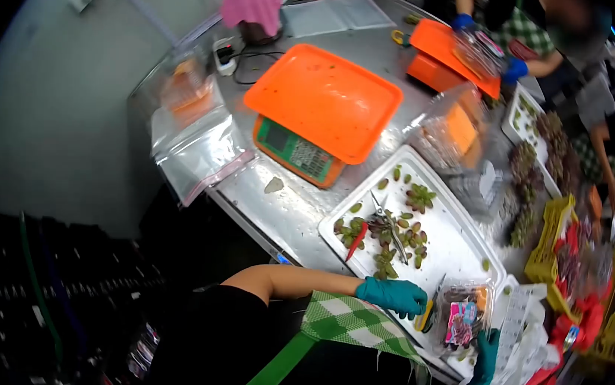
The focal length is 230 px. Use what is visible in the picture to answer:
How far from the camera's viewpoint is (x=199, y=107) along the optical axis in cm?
62.0

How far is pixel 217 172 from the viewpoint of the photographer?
0.56 m

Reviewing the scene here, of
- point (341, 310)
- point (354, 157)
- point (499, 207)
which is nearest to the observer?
point (341, 310)

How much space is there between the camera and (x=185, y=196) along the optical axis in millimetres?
549

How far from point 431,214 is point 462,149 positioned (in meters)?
0.17

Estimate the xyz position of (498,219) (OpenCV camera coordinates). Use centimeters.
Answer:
(56.6, 7.1, 50.1)

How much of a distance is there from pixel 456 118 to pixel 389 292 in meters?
0.41

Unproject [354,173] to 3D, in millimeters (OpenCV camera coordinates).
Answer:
(115, -46, 549)

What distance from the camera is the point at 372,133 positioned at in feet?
1.47

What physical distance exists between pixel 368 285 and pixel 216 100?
0.63 metres

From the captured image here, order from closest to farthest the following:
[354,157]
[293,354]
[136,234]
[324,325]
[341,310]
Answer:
[293,354]
[324,325]
[341,310]
[354,157]
[136,234]

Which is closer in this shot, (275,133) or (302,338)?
(302,338)

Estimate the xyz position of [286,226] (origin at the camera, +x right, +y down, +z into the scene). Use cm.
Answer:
(-5.0, 7.9, 53.3)

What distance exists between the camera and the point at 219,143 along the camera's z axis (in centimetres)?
57.4

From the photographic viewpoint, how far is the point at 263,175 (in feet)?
1.83

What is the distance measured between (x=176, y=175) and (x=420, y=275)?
684 millimetres

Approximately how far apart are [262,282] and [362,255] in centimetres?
27.3

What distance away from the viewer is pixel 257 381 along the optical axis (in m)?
0.11

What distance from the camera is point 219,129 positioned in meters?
0.58

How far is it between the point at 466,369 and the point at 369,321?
557mm

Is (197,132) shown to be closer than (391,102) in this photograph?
No

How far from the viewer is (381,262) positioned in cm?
45.8
